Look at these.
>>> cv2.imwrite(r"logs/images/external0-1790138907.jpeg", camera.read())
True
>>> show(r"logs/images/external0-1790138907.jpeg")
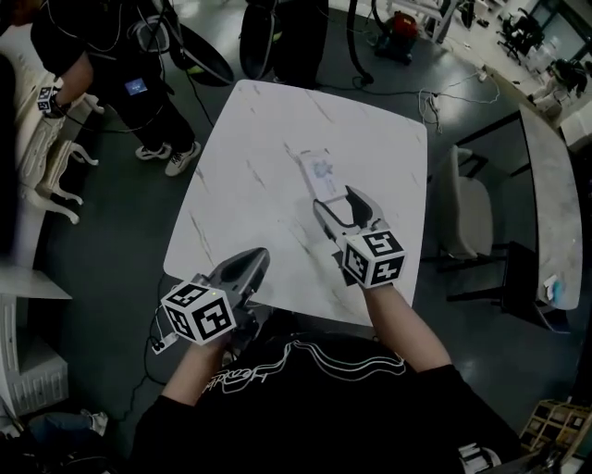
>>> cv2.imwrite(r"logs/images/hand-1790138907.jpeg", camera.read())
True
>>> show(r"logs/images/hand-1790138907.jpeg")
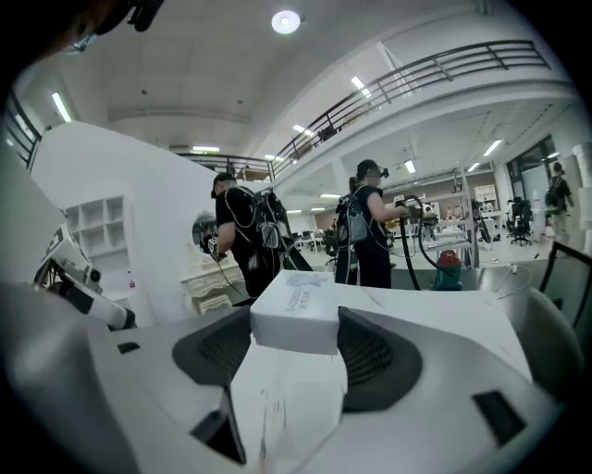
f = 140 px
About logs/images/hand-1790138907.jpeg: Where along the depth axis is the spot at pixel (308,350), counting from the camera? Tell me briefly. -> I'd estimate 0.09 m.
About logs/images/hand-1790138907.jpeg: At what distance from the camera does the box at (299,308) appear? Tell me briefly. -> About 0.09 m.
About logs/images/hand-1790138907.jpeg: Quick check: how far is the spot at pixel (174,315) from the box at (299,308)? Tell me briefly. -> About 2.27 m apart.
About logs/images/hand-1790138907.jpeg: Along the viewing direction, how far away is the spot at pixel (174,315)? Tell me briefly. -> It's roughly 1.39 m from the lens.
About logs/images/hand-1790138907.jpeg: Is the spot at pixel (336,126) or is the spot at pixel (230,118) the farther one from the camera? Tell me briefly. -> The spot at pixel (230,118) is more distant.
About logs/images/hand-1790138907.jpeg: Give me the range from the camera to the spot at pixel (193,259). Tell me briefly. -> 1.66 m from the camera.
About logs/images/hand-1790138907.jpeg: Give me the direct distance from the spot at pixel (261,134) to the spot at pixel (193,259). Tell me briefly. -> They're about 5.10 m apart.
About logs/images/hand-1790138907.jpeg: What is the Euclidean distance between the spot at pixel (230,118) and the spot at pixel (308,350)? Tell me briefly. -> About 6.32 m apart.
